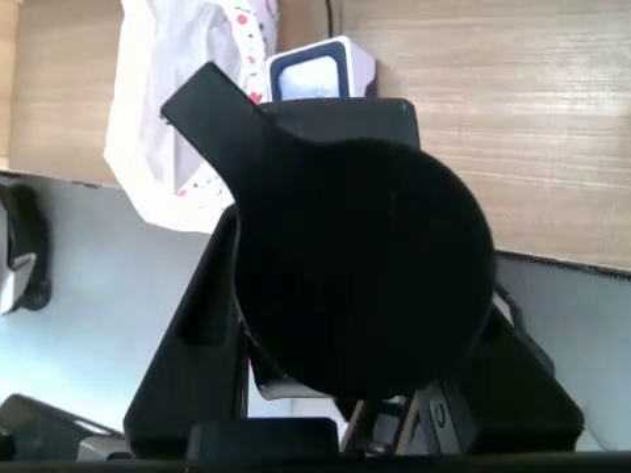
**Question:** What's nearer the camera in this picture, the spot at pixel (88, 159) or the spot at pixel (59, 289)?
**Answer:** spot at pixel (88, 159)

**Question:** I wonder if the spot at pixel (546, 409) is further away from the camera than the spot at pixel (550, 346).
**Answer:** Nope

**Question:** The spot at pixel (3, 321) is how far from the camera? (Unit: cm) Just the number.
**Answer:** 226.3

**Question:** what depth is the spot at pixel (584, 104) at
(Unit: cm) Just the number.
**Answer:** 36.4

**Question:** What's the distance from my viewpoint to the spot at pixel (86, 321)? (Unit: cm) Just the number.
**Answer:** 188.2

**Question:** How far apart, point to point, are the spot at pixel (550, 346) and the spot at pixel (88, 159)? (Unit: cm) Just the number.
**Answer:** 107.8

**Question:** Length of the straight line joining the spot at pixel (59, 289) and the spot at pixel (546, 409)? (Unit: cm) Just the number.
**Answer:** 231.3

